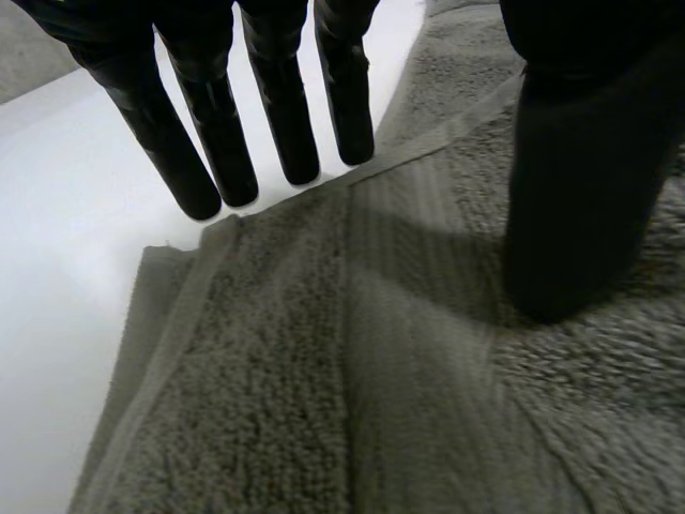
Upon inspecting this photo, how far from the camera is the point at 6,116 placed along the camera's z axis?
1.492ft

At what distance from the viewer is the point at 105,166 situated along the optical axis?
11.76 inches

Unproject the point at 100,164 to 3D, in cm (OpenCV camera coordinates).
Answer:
(-17.8, -7.0, 30.5)

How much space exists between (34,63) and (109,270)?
0.46 m

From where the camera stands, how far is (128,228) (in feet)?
0.76

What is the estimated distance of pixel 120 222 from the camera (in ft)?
0.79

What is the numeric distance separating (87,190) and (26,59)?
1.168ft

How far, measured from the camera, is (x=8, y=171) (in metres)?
0.34

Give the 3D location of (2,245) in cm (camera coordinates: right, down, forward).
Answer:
(-21.2, -0.9, 25.9)

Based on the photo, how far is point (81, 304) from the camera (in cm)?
19.8

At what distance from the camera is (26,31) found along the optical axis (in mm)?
489

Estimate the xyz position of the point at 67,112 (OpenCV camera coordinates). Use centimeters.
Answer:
(-27.2, -14.6, 41.1)

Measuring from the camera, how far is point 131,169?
0.930ft

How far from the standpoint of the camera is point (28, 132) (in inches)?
15.73
